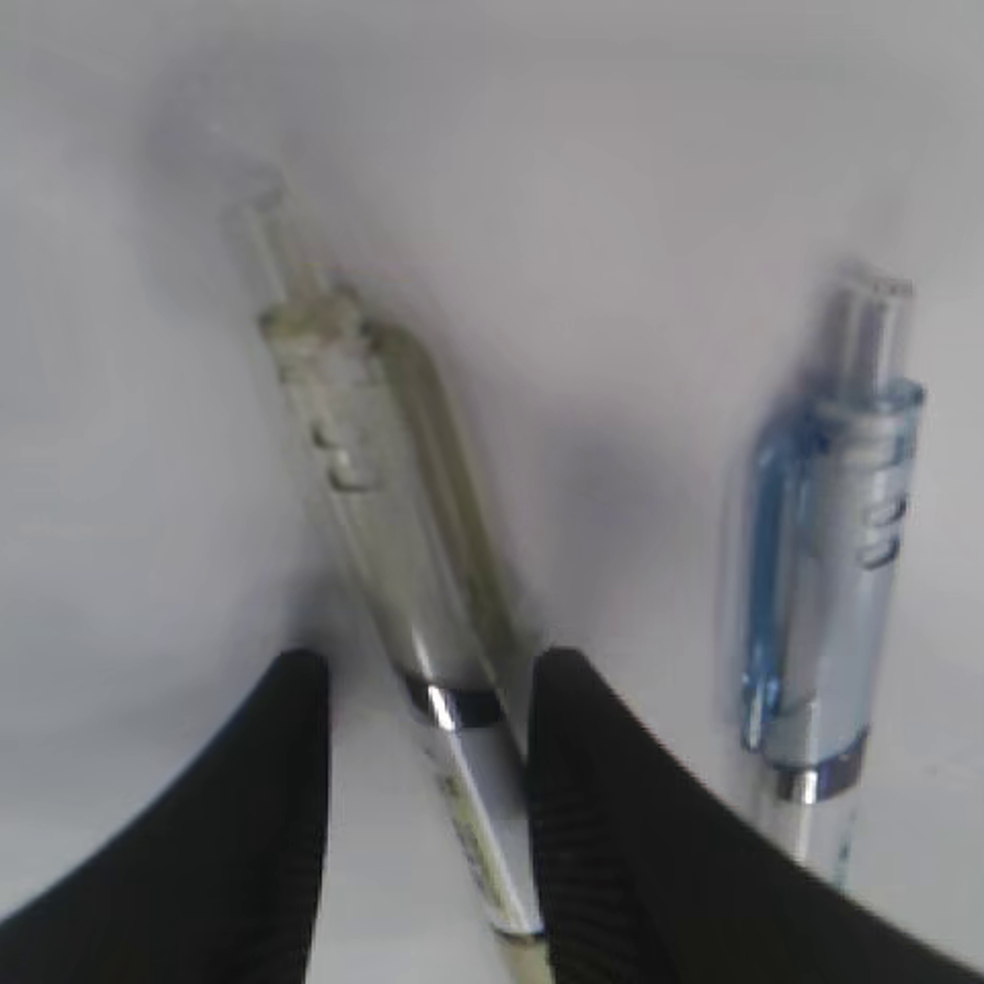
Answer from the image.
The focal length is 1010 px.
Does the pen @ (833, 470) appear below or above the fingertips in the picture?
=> In the picture, the pen @ (833, 470) is above the fingertips.
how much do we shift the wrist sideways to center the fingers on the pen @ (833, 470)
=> The off-center distance of the pen @ (833, 470) from the gripper centerline is 0.045 m to the right.
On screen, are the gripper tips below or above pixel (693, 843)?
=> In the shot, the gripper tips are above pixel (693, 843).
